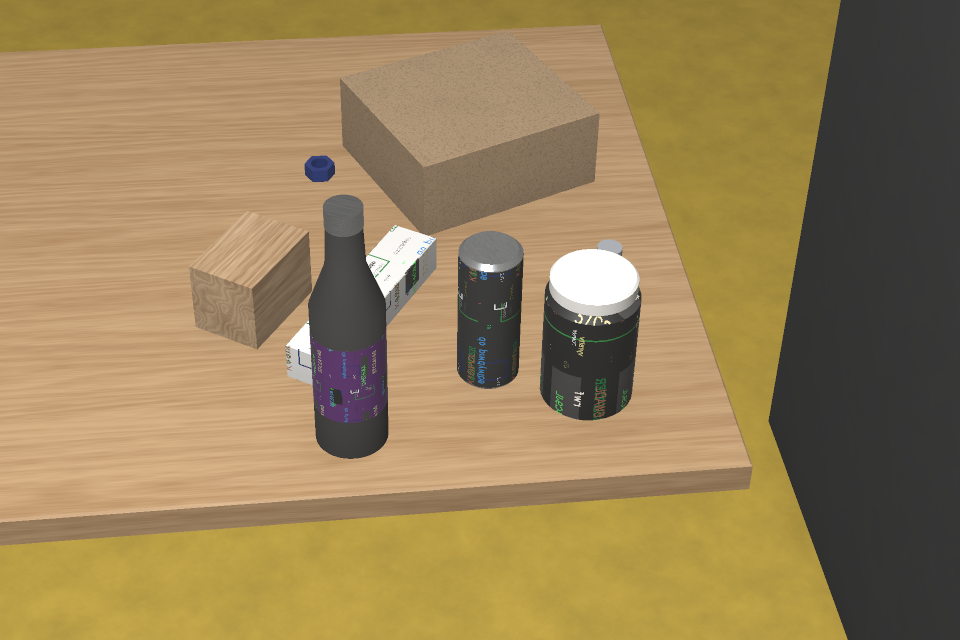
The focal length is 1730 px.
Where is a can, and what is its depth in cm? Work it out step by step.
Location: (489, 309)
Opposite edges: (458, 309), (520, 310)
Size in the image = √((520 − 458)² + (310 − 309)²) = 62 px
Physical size ≈ 5.1 cm
Depth = focal length × physical size ÷ size in the image = 1730 × 5.1 ÷ 62 = 142.3 cm
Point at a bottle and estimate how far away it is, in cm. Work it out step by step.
Location: (348, 339)
Opposite edges: (309, 328), (385, 325)
Size in the image = √((385 − 309)² + (328 − 325)²) = 76 px
Physical size ≈ 5.8 cm
Depth = focal length × physical size ÷ size in the image = 1730 × 5.8 ÷ 76 = 132.0 cm
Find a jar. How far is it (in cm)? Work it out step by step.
Location: (590, 334)
Opposite edges: (580, 419), (597, 249)
Size in the image = √((597 − 580)² + (419 − 249)²) = 171 px
Physical size ≈ 14.2 cm
Depth = focal length × physical size ÷ size in the image = 1730 × 14.2 ÷ 171 = 143.7 cm
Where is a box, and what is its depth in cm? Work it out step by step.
Location: (468, 131)
Opposite edges: (359, 163), (585, 100)
Size in the image = √((585 − 359)² + (163 − 100)²) = 235 px
Physical size ≈ 23.1 cm
Depth = focal length × physical size ÷ size in the image = 1730 × 23.1 ÷ 235 = 170.1 cm
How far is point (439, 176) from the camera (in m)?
1.597
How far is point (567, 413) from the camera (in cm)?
143.5
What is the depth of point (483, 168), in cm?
161.9
